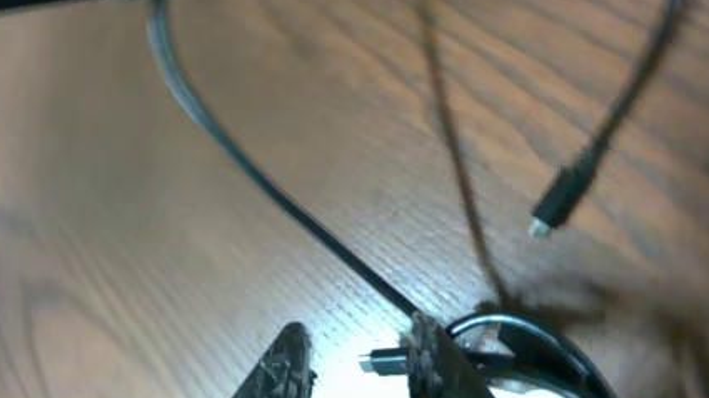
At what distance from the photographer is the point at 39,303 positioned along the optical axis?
13.15 inches

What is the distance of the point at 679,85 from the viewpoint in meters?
0.184

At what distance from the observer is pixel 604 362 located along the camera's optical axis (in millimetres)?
188

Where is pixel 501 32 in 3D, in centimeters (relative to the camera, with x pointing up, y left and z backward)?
(6.7, -5.9, -21.5)

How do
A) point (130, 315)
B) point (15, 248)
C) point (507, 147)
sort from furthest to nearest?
point (15, 248), point (130, 315), point (507, 147)

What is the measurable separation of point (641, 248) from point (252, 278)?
0.165 metres

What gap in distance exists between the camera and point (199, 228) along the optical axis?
0.279 meters

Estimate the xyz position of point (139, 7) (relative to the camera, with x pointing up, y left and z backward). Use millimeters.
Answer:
(115, 130, -318)

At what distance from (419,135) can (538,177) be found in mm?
51

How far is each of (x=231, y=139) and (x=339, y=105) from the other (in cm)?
6.4

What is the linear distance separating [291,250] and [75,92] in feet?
0.639

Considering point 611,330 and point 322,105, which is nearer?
point 611,330

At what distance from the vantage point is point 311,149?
25.2cm

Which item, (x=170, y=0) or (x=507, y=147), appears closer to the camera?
(x=507, y=147)

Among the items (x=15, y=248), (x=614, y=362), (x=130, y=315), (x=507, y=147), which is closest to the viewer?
(x=614, y=362)

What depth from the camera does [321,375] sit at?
9.36 inches

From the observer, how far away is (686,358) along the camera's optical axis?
17.7cm

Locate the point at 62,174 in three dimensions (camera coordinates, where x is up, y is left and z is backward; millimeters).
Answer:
(16, 184, -336)

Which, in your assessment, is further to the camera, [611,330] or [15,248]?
[15,248]

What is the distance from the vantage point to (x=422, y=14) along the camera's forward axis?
232mm

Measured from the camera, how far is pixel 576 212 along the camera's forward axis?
0.196 m

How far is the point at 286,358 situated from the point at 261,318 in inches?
7.08

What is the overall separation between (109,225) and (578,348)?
0.833 feet
